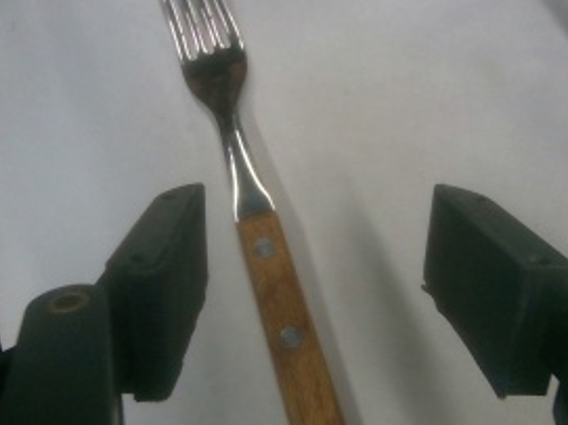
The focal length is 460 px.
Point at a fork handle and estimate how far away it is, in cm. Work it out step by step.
Location: (296, 354)
Edges: (266, 335), (310, 321)
Span in the image = √((310 - 266)² + (335 - 321)²) = 46 px
Actual span ≈ 1.3 cm
Depth = focal length · actual span / span in the image = 460 · 1.3 / 46 = 13.0 cm
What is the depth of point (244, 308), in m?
0.14
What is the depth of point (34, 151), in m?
0.17
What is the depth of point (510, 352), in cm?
7.2
